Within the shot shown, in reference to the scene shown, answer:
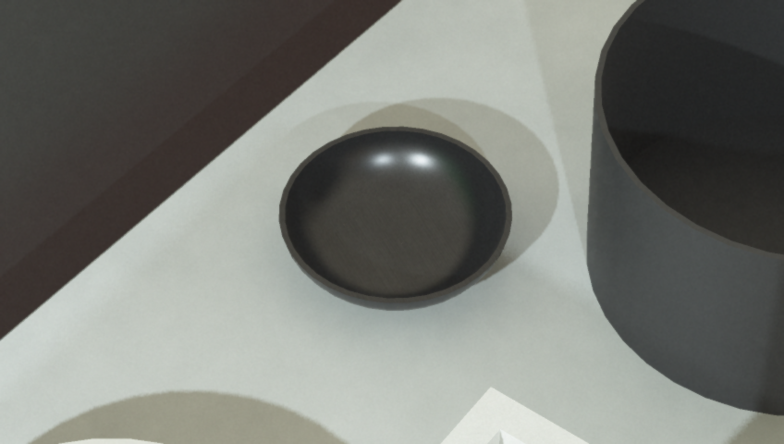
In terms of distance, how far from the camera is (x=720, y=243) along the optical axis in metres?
1.05

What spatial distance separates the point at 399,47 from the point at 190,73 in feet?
0.37

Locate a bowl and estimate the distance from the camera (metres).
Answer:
(395,217), 1.202 metres

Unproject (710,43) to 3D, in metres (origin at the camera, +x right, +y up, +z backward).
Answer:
(0.159, 0.090, -1.202)

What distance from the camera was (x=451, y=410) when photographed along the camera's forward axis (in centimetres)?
113.0

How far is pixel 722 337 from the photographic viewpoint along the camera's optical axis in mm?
1095

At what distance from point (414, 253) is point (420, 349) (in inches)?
2.22

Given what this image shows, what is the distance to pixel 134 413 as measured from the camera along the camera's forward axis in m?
1.13

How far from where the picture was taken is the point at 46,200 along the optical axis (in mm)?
1241

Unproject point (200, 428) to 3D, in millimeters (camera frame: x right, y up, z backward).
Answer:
(-90, -97, -1123)

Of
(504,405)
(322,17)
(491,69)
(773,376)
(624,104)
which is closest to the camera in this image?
(504,405)

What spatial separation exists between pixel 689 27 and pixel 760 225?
105 millimetres

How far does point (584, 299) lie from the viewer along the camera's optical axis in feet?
3.85

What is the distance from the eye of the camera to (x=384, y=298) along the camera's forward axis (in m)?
1.14

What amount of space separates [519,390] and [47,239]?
280 mm

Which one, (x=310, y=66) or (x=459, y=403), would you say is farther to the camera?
(x=310, y=66)

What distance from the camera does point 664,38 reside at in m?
1.18
